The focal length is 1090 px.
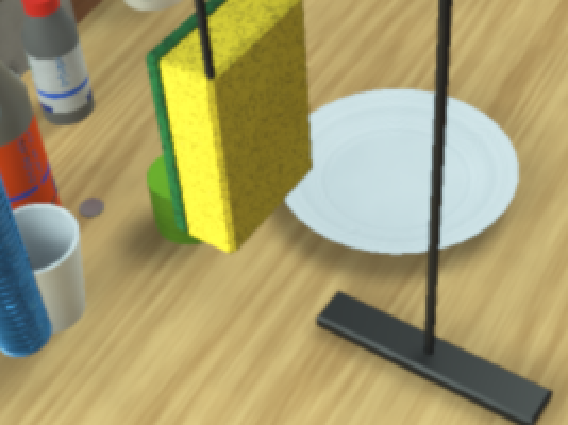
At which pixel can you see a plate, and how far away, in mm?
[392,173], 882 mm

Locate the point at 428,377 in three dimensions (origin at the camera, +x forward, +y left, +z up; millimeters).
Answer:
(745, -95, -109)

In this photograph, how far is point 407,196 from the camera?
2.833 feet

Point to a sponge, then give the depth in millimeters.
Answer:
(235,113), 406 millimeters

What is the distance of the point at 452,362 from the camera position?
2.445 ft

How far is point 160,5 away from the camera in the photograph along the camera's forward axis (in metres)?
1.061

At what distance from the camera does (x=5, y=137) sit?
2.485 ft

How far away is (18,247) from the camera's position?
1.088 ft

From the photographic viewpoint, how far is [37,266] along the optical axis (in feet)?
2.652

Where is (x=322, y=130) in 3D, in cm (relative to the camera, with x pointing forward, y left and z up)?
(90.8, -3.1, 6.8)

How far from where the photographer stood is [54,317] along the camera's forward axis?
2.554 ft

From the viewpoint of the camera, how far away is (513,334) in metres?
0.773
